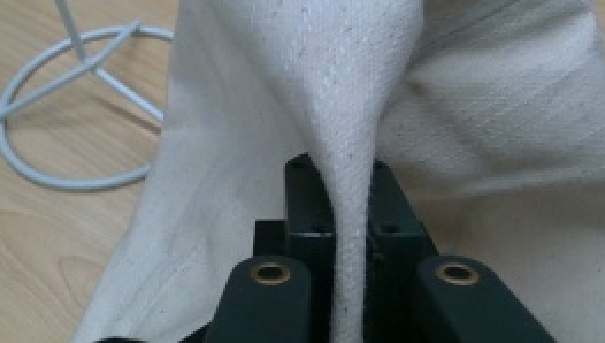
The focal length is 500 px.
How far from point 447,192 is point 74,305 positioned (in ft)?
0.605

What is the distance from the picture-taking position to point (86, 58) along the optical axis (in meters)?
0.292

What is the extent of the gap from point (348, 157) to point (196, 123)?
107 millimetres

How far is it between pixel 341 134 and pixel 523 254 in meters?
0.095

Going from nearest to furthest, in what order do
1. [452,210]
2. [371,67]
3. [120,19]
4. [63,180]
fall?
[371,67] → [452,210] → [63,180] → [120,19]

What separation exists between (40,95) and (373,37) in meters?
0.265

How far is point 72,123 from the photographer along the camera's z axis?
30.2 centimetres

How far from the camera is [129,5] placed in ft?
1.214

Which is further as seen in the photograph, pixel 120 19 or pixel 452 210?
pixel 120 19

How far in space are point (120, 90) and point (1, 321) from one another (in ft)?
0.450

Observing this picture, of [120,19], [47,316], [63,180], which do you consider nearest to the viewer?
[47,316]

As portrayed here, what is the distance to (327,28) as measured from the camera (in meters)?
0.090

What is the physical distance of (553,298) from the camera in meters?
0.153

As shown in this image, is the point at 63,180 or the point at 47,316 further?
the point at 63,180

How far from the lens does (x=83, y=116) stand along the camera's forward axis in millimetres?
305

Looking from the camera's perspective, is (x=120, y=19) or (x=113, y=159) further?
(x=120, y=19)

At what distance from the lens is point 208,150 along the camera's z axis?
17.8 cm

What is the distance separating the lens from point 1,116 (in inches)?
11.59

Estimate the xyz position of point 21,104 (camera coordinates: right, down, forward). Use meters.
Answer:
(-0.168, -0.040, 0.294)

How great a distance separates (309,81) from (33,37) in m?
0.333

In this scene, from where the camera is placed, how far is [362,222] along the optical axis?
84mm

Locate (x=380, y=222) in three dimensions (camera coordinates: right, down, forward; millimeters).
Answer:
(13, 8, 83)

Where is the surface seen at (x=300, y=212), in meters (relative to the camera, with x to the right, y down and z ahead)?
(0.000, 0.007, 0.086)
